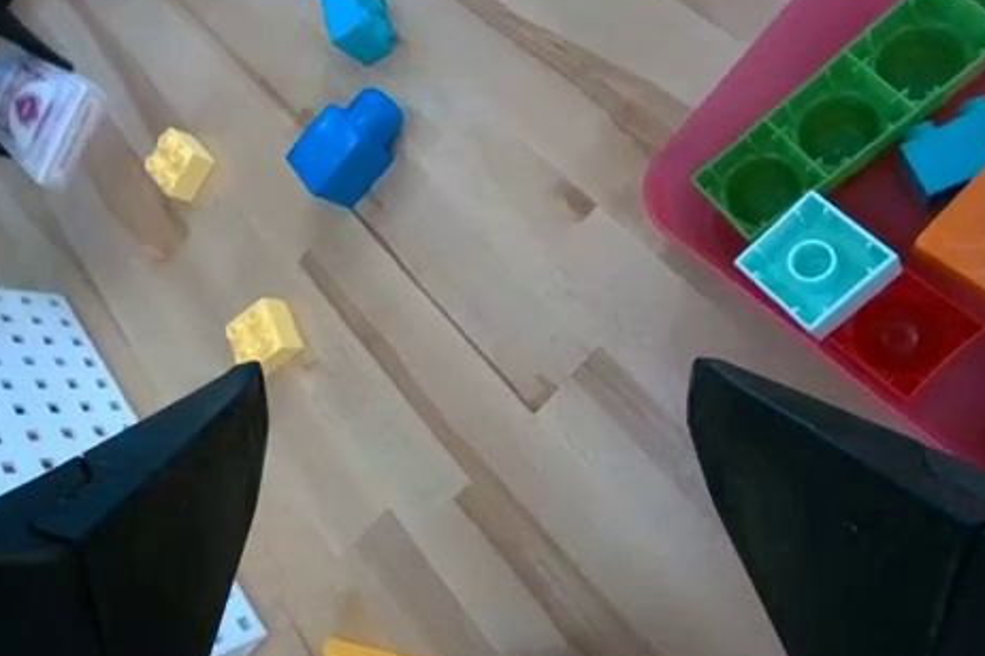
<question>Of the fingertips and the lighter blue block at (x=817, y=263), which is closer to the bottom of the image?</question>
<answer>the fingertips</answer>
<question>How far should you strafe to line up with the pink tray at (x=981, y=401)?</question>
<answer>0.175 m right</answer>
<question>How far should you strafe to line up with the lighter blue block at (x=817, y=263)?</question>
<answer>0.107 m right</answer>
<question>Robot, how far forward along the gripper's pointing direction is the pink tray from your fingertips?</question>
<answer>0.105 m</answer>
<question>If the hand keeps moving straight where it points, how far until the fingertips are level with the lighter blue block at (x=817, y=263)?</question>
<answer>0.102 m</answer>
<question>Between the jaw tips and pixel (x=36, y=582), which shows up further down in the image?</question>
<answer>pixel (x=36, y=582)</answer>
